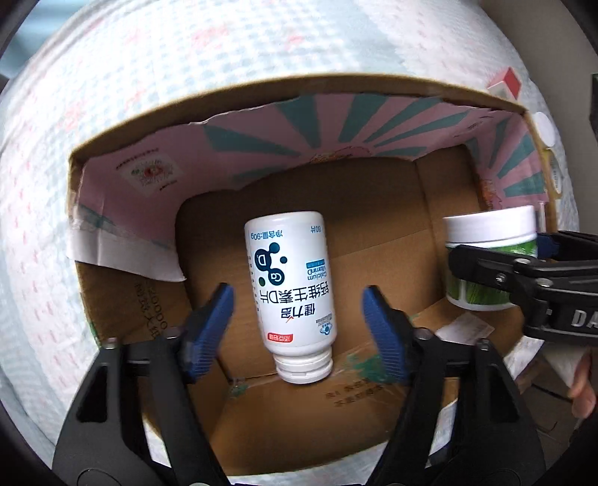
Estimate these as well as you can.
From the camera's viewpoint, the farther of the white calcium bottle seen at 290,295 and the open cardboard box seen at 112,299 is the white calcium bottle.
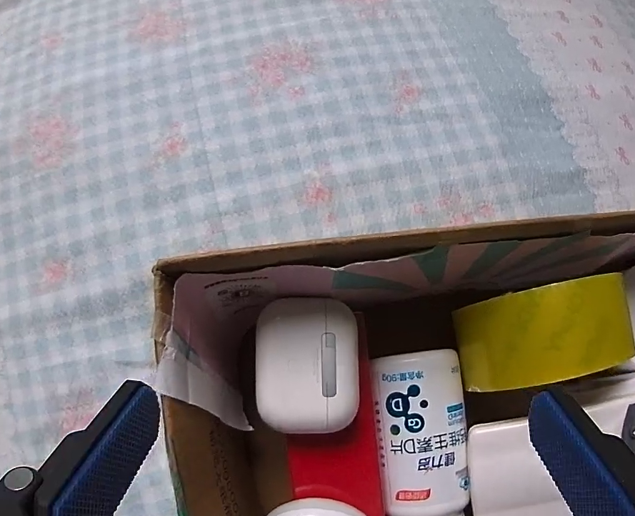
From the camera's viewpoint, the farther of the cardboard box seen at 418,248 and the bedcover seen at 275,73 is the bedcover.
